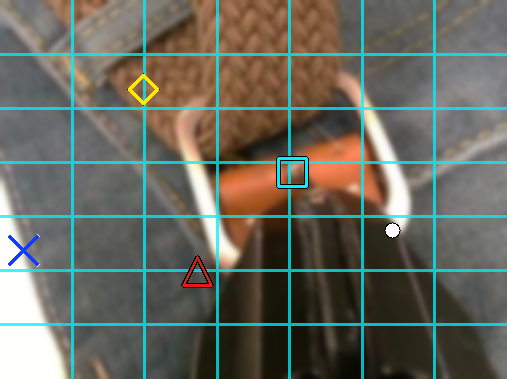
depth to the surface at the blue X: 0.118 m.
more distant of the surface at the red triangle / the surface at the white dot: The surface at the red triangle.
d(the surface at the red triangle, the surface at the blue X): 0.041 m.
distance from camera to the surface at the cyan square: 0.098 m.
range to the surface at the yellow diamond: 0.116 m.
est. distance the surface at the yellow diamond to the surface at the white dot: 0.067 m.
